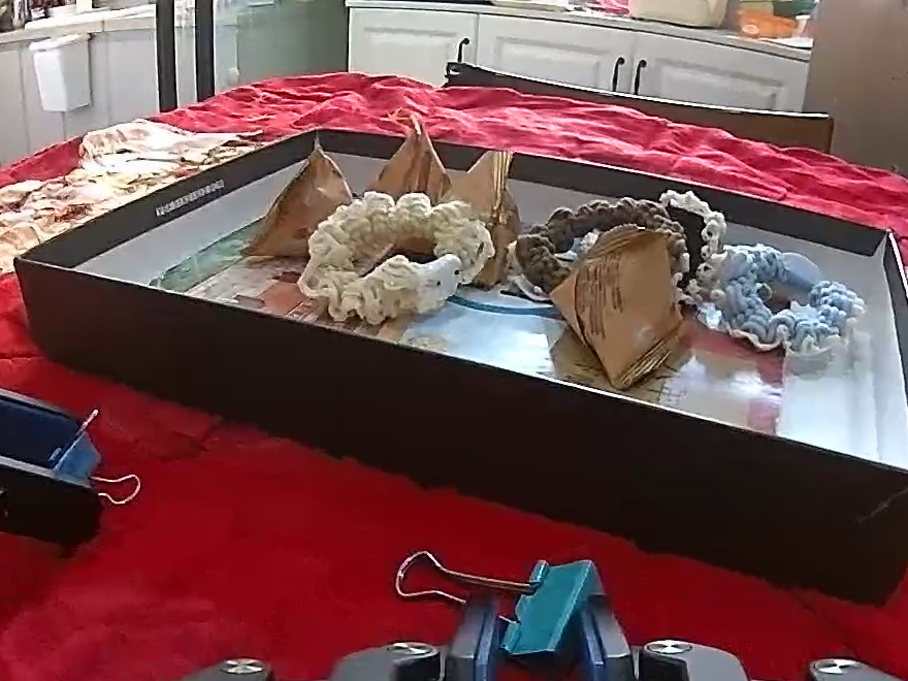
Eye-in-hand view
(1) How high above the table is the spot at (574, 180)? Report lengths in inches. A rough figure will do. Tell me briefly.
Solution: It's 1 inch up.
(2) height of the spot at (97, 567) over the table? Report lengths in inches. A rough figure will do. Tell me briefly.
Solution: Its height is 0 inches.
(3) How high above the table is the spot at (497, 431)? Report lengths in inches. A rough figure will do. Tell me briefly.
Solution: Its height is 1 inch.
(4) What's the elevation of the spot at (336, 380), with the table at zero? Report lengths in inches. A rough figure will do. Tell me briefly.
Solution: Its height is 1 inch.
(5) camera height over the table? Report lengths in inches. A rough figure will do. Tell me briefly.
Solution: The camera is at 5 inches.
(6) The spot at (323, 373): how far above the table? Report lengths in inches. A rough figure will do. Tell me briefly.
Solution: Its height is 1 inch.
